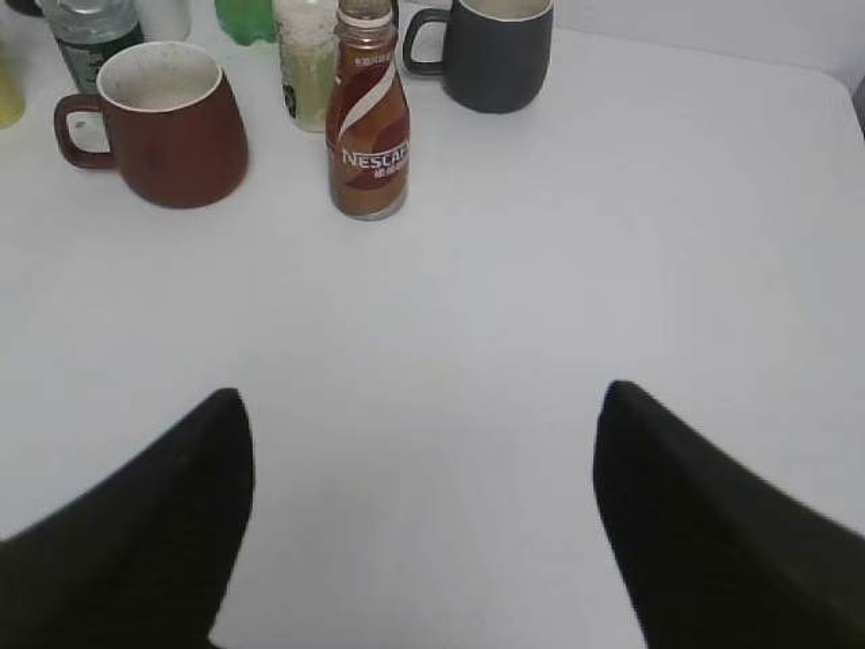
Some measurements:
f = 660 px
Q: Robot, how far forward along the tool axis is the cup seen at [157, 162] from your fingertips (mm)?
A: 328
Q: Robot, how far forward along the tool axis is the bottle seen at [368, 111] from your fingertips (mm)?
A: 309
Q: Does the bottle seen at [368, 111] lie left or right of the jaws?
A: left
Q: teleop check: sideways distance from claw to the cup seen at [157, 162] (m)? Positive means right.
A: -0.167
